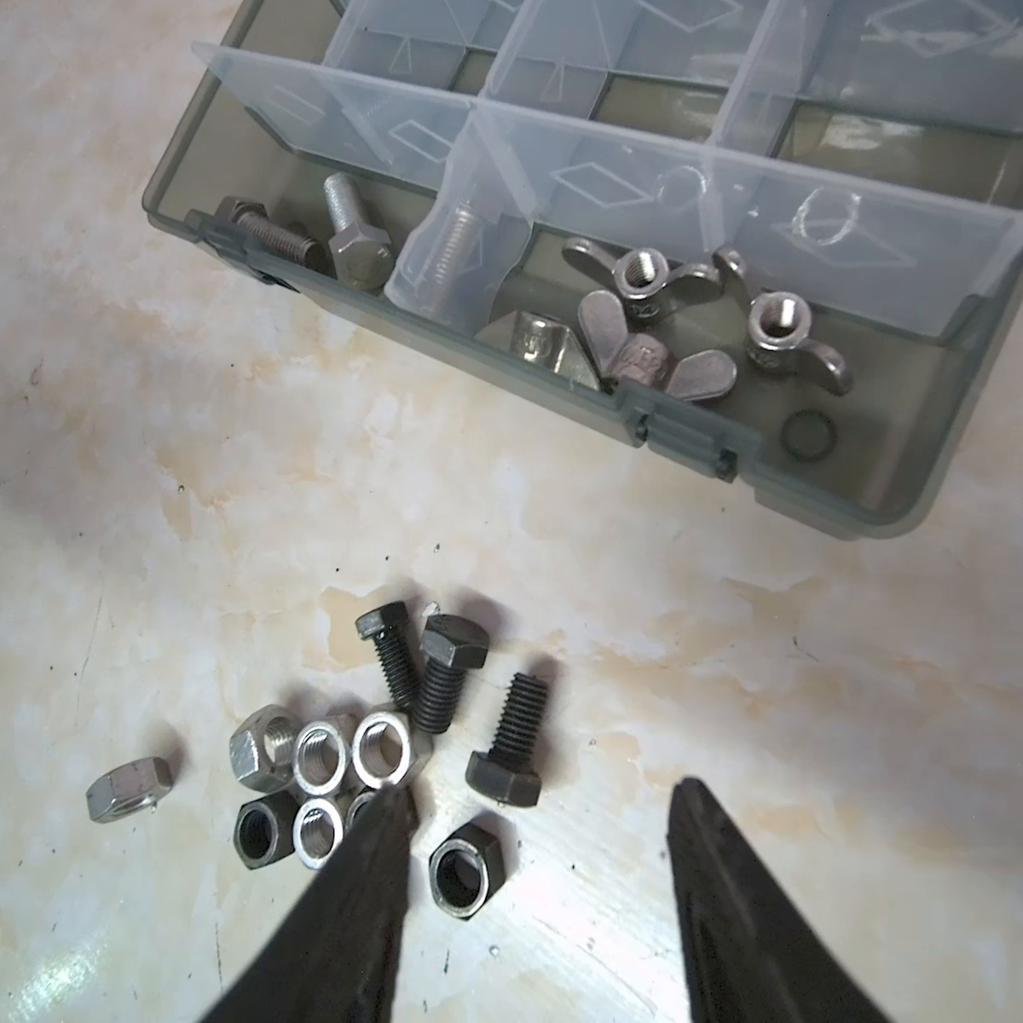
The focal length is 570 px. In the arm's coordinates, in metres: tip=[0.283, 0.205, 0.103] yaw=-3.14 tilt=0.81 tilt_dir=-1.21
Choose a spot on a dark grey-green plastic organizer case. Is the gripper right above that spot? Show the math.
Dark grey-green plastic organizer case: pixel (881, 143)
Where the gripper would land: (635, 743)
Error right in the picture ≈ 0.090 m
Error up in the picture ≈ 0.173 m
Picture right, in the arm's axes = (cos(yaw), sin(yaw)) = (cos(-3.14), sin(-3.14)) = (-1.000, -0.002)
Picture up, in the arm's axes = (-sin(yaw), cos(yaw)) = (0.002, -1.000)
Move = error right * picture right + error up * picture up = 0.090 * (-1.000, -0.002) + 0.173 * (0.002, -1.000) = (-0.090, -0.173) m
Goal = tip + move = (0.283, 0.205) + (-0.090, -0.173) = (0.193, 0.032) m
Distance to move = sqrt((-0.090)^2 + (-0.173)^2) = 0.195 m
Lined up (within 0.02 m)? 0.195 >= 0.02, so no
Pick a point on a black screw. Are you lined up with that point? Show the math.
Black screw: pixel (381, 627)
Where the gripper would land: (635, 743)
Error right in the picture ≈ -0.082 m
Error up in the picture ≈ 0.034 m
Picture right, in the arm's axes = (cos(yaw), sin(yaw)) = (cos(-3.14), sin(-3.14)) = (-1.000, -0.002)
Picture up, in the arm's axes = (-sin(yaw), cos(yaw)) = (0.002, -1.000)
Move = error right * picture right + error up * picture up = -0.082 * (-1.000, -0.002) + 0.034 * (0.002, -1.000) = (0.082, -0.034) m
Goal = tip + move = (0.283, 0.205) + (0.082, -0.034) = (0.365, 0.171) m
Distance to move = sqrt(0.082^2 + (-0.034)^2) = 0.089 m
Lined up (within 0.02 m)? 0.089 >= 0.02, so no
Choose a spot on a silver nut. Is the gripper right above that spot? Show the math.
Silver nut: pixel (130, 786)
Where the gripper would land: (635, 743)
Error right in the picture ≈ -0.191 m
Error up in the picture ≈ -0.019 m
Picture right, in the arm's axes = (cos(yaw), sin(yaw)) = (cos(-3.14), sin(-3.14)) = (-1.000, -0.002)
Picture up, in the arm's axes = (-sin(yaw), cos(yaw)) = (0.002, -1.000)
Move = error right * picture right + error up * picture up = -0.191 * (-1.000, -0.002) + (-0.019) * (0.002, -1.000) = (0.191, 0.019) m
Goal = tip + move = (0.283, 0.205) + (0.191, 0.019) = (0.474, 0.224) m
Distance to move = sqrt(0.191^2 + 0.019^2) = 0.192 m
Lined up (within 0.02 m)? 0.192 >= 0.02, so no
